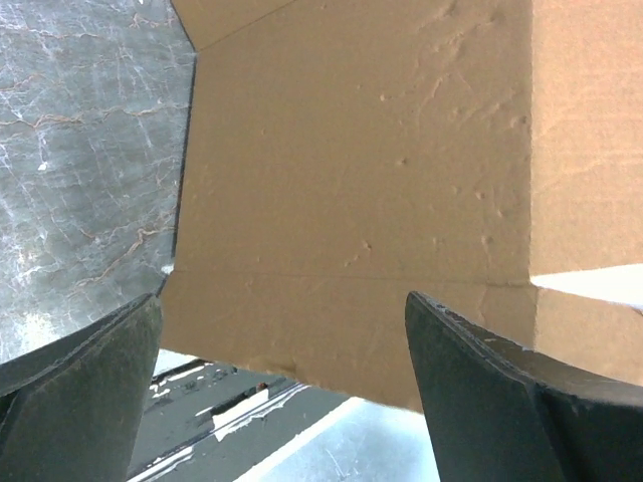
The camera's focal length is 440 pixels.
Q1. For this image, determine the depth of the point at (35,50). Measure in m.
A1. About 0.258 meters

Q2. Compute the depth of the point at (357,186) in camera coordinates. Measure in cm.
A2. About 23.3 centimeters

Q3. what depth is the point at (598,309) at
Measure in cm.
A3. About 17.5 centimeters

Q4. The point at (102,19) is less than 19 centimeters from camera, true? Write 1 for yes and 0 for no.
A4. 0

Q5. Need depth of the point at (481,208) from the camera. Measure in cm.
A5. About 19.2 centimeters

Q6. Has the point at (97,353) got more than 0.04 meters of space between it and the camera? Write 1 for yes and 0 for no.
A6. 1

